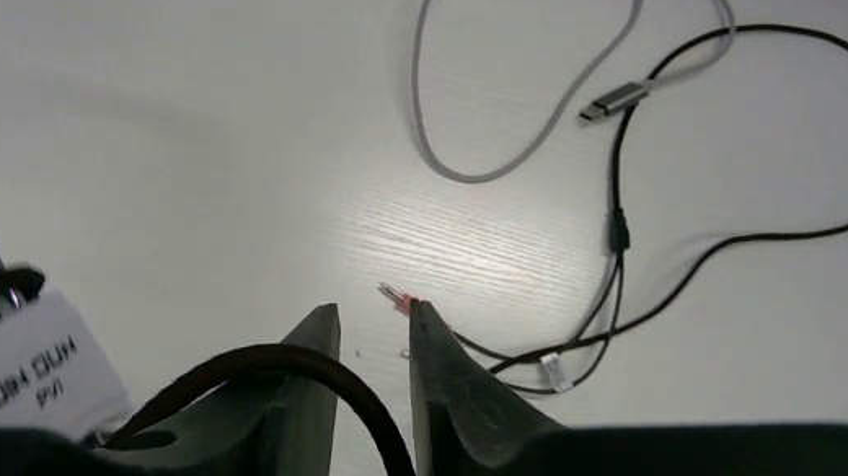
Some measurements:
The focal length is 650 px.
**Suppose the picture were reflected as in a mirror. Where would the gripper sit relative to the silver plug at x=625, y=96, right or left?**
right

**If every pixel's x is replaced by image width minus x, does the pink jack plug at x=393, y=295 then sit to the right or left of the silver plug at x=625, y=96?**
right

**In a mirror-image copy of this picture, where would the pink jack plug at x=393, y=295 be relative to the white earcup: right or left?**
left

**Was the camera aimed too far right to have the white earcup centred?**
yes

